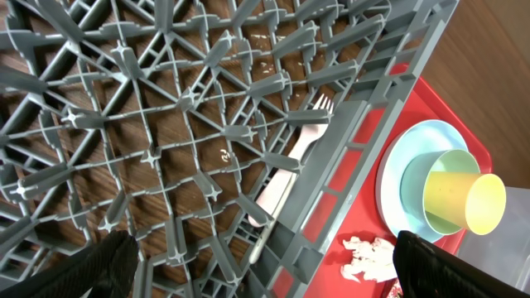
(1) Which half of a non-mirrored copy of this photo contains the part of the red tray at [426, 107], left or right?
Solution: right
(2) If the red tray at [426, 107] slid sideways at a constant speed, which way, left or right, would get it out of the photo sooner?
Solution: right
